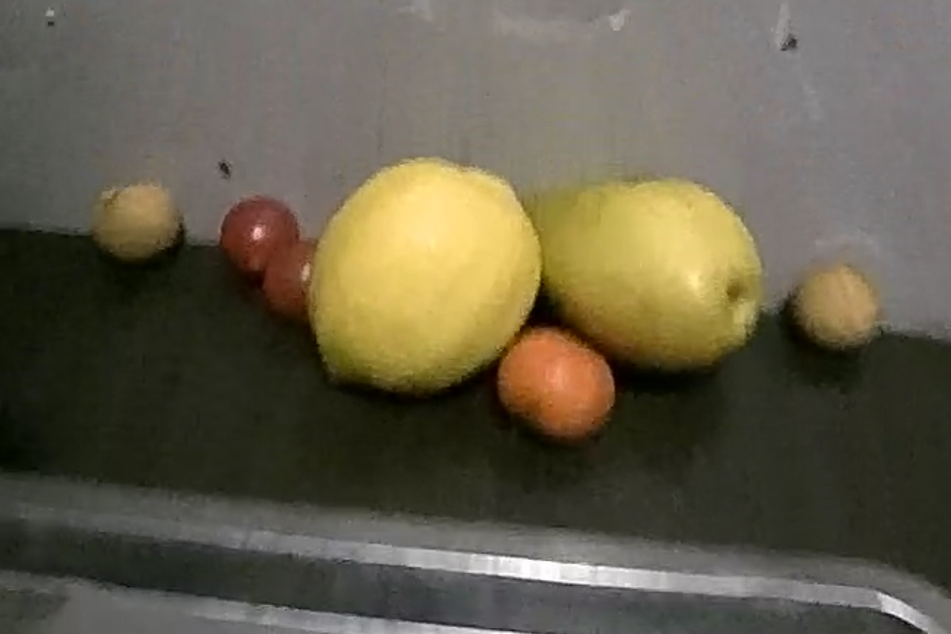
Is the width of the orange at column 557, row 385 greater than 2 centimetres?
Yes
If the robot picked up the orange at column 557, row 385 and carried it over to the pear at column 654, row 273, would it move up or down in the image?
Up
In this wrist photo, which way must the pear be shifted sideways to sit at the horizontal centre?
Left
